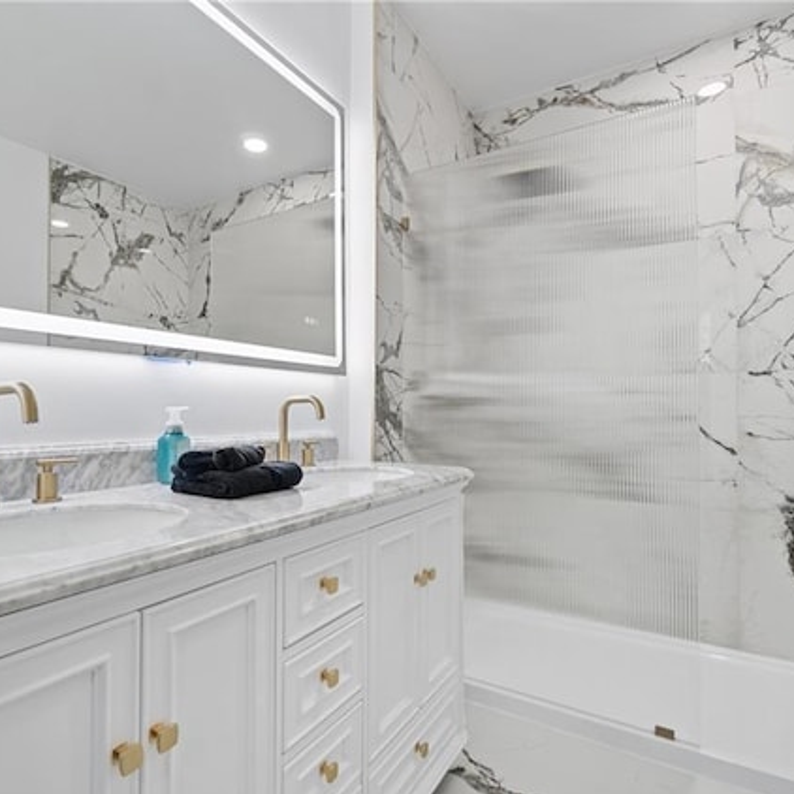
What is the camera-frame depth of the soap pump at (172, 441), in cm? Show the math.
Opposite edges: (184, 406), (161, 483)
Physical size parallel to the image plane: about 18.2 cm
Size in the image = sqrt((184 - 161)^2 + (483 - 406)^2) = 80 px
Focal length: about 540 px
Depth = focal length * physical size / size in the image = 540 * 18.2 / 80 = 122.8 cm
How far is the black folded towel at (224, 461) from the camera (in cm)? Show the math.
Opposite edges: (174, 464), (265, 456)
Physical size parallel to the image plane: about 18.1 cm
Size in the image = sqrt((265 - 174)^2 + (464 - 456)^2) = 91 px
Depth = focal length * physical size / size in the image = 540 * 18.1 / 91 = 107.4 cm
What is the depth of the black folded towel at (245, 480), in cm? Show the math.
Opposite edges: (171, 487), (303, 476)
Physical size parallel to the image plane: about 25.7 cm
Size in the image = sqrt((303 - 171)^2 + (487 - 476)^2) = 132 px
Depth = focal length * physical size / size in the image = 540 * 25.7 / 132 = 105.1 cm
